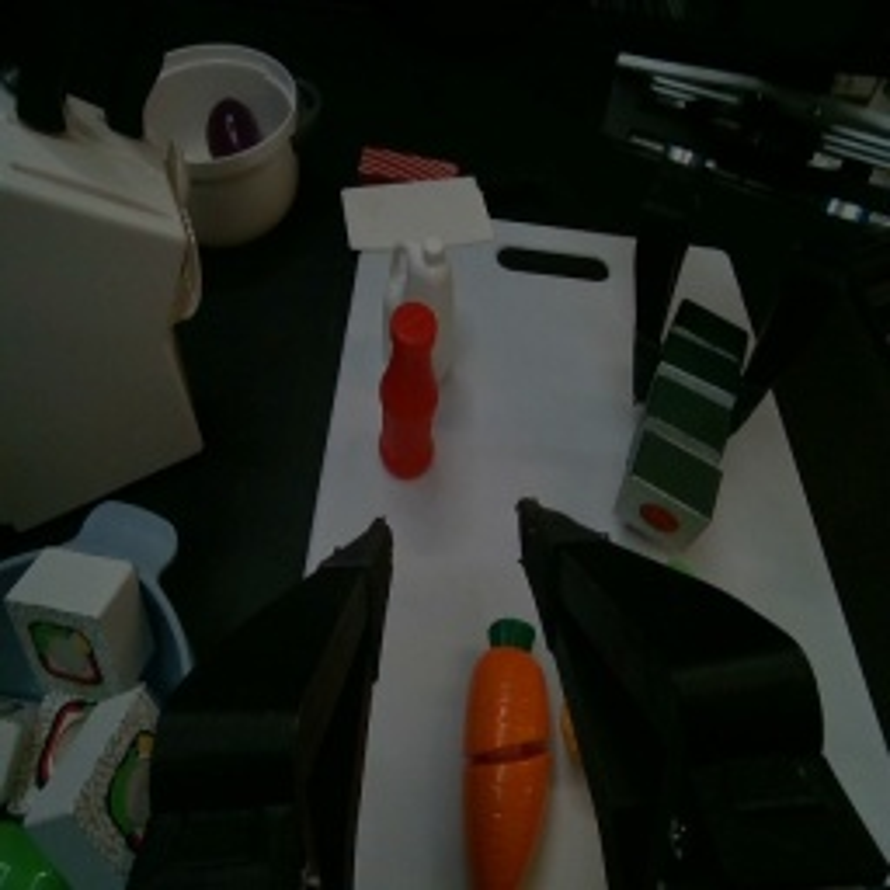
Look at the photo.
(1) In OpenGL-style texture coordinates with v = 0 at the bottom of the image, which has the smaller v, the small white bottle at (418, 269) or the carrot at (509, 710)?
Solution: the carrot
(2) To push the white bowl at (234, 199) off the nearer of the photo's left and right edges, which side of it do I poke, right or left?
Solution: right
